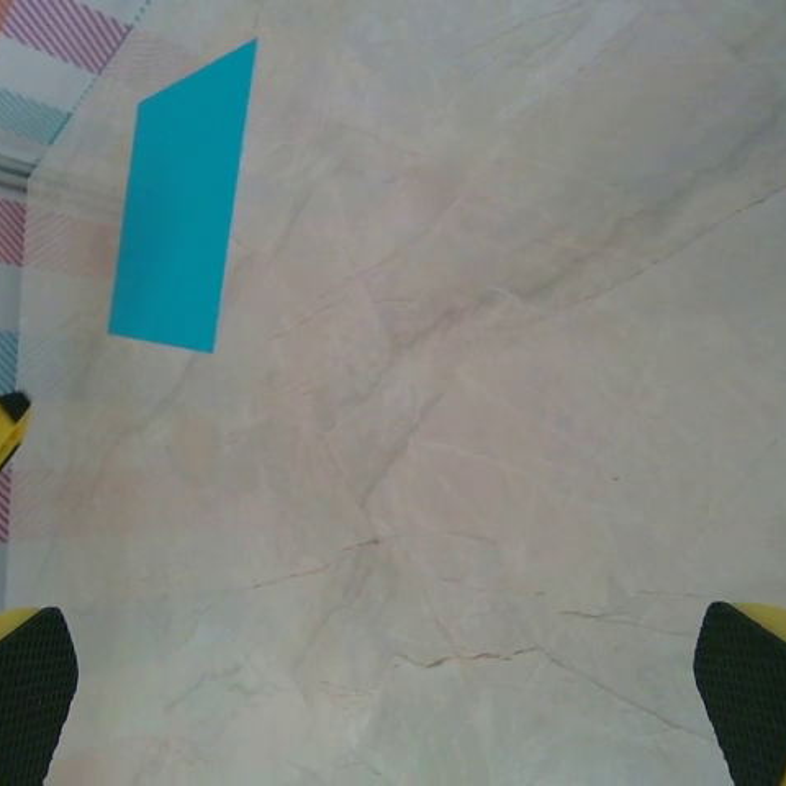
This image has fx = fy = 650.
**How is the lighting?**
The lighting is soft and fairly dim, with no harsh shadows.

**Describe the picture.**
A flat teal four-sided shape appears on a pale, veined marble-look surface, with striped checked fabric at the left and black-and-yellow gripper tips at the lower corners.

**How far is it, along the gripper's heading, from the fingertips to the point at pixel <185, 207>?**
37.9 centimeters

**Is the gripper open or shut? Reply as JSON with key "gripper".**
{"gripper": "open"}

